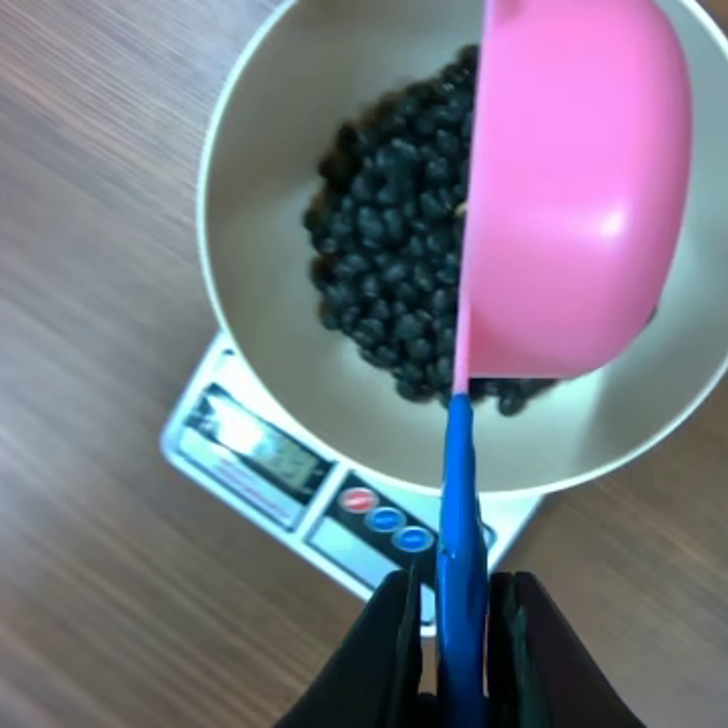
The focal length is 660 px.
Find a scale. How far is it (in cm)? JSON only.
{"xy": [342, 516], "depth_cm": 28.4}
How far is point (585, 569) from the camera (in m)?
0.294
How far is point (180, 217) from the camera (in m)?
0.304
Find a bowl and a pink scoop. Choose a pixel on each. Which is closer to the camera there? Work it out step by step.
Bowl: pixel (334, 51), depth ~ 21.5 cm
Pink scoop: pixel (581, 142), depth ~ 10.5 cm
Depths: 10.5 < 21.5
Closer to the camera: pink scoop
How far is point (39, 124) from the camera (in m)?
0.309
